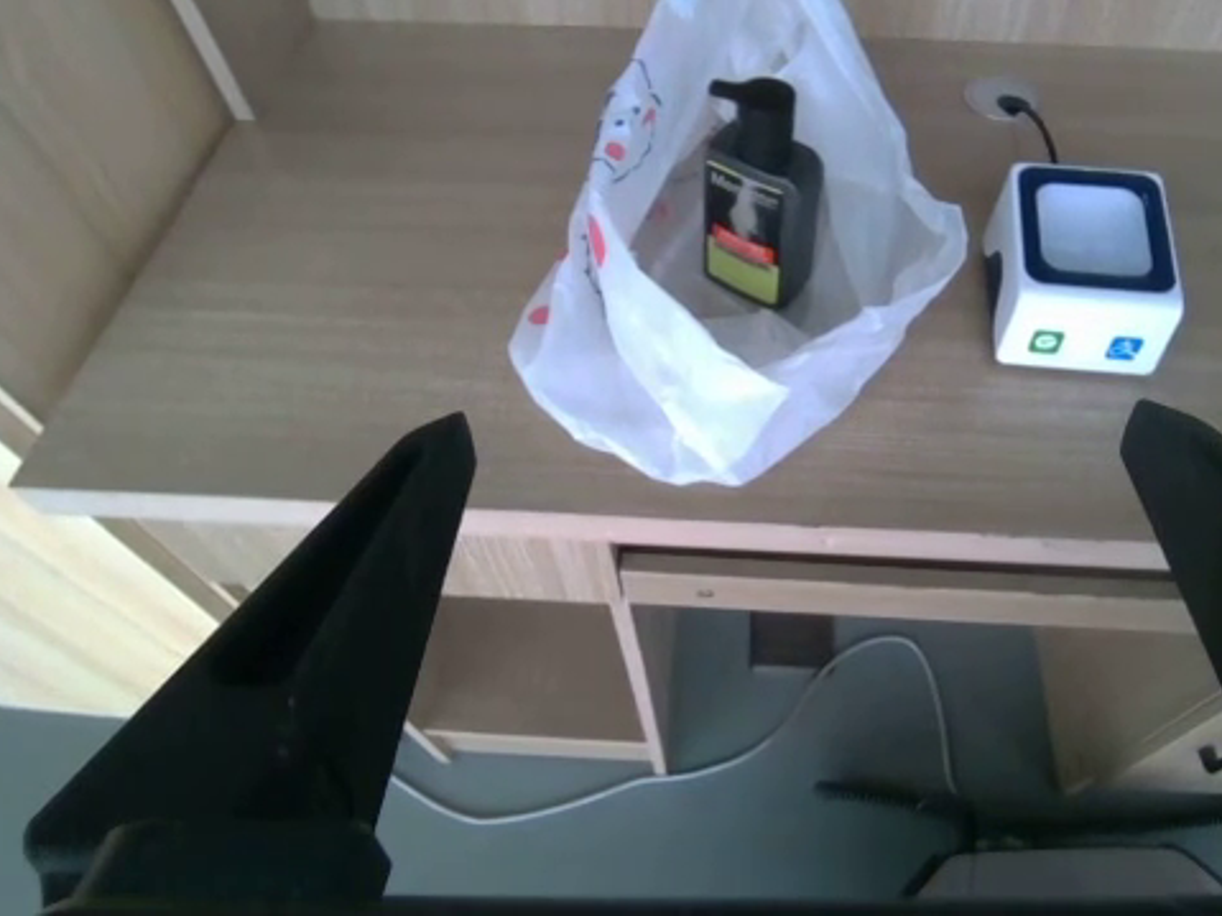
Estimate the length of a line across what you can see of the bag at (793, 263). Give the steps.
Real size ≈ 17.2 cm
Endpoints: (592, 162), (909, 321)
Size in pixels = √((909 - 592)² + (321 - 162)²) = 355 px
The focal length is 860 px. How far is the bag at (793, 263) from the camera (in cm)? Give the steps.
Distance from the camera = focal length × real size / size in pixels = 860 × 17.2 / 355 = 41.7 cm
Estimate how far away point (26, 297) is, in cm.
48.1
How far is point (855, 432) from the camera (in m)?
0.471
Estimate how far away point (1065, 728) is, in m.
1.018
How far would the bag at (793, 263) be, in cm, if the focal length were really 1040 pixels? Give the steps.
Distance from the camera = focal length × real size / size in pixels = 1040 × 17.2 / 355 = 50.4 cm
